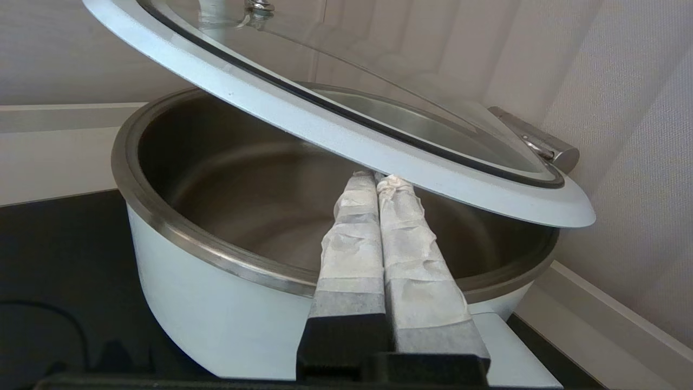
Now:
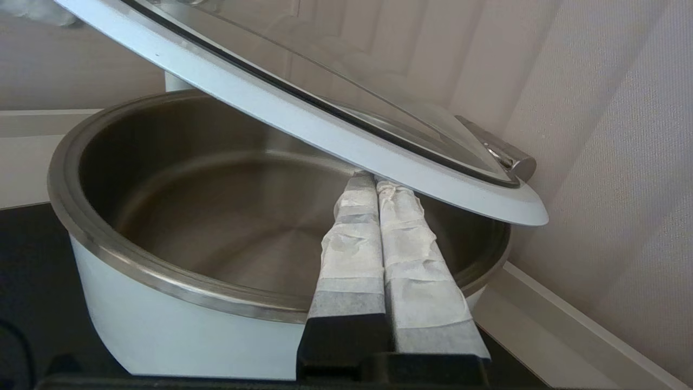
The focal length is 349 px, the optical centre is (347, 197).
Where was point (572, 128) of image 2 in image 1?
[618, 118]
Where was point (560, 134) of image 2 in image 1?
[604, 124]
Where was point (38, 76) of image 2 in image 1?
[90, 72]
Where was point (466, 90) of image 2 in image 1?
[505, 82]
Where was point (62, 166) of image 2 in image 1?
[131, 149]
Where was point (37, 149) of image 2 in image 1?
[90, 140]
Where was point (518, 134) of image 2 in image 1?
[559, 126]
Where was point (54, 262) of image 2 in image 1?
[113, 243]
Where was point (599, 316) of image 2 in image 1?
[645, 310]
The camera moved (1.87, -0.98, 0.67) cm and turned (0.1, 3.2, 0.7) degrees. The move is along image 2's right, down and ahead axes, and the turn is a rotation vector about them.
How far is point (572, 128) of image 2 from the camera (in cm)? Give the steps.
In image 1: (618, 118)
Lens distortion: small
With the camera's turn undone = (618, 118) rotated by (-0.1, -3.2, -0.7) degrees = (587, 119)
Parallax in x = 587 - 572 = 15 px
Pixels from centre = 587 - 347 = 240 px
Depth = (focal length * move right - pixels from centre * move ahead) / parallax = (349 * 1.87 - 240 * 0.67) / 15 = (652.63 - 160.8) / 15 = 491.83 / 15 = 32.8 cm
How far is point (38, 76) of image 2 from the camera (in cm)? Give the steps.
In image 1: (90, 72)
Lens distortion: small
With the camera's turn undone = (90, 72) rotated by (-0.1, -3.2, -0.7) degrees = (57, 71)
Parallax in x = 57 - 38 = 19 px
Pixels from centre = 57 - 347 = -290 px
Depth = (focal length * move right - pixels from centre * move ahead) / parallax = (349 * 1.87 - (-290) * 0.67) / 19 = (652.63 - (-194.3)) / 19 = 846.93 / 19 = 44.6 cm
